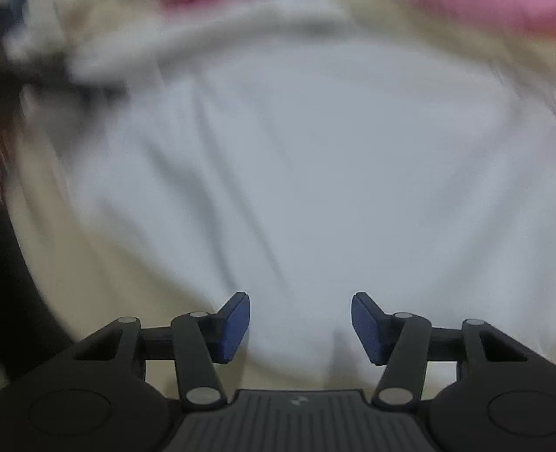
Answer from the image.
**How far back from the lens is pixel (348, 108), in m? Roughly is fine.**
The camera is 0.30 metres from pixel (348, 108).

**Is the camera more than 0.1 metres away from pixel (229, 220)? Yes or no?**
Yes

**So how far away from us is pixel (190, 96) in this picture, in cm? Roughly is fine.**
I'd estimate 30 centimetres.

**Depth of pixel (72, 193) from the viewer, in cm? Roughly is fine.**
About 24 centimetres.

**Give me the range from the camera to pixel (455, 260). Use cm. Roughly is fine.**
Roughly 22 centimetres.

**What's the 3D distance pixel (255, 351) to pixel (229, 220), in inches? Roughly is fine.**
Roughly 4 inches.

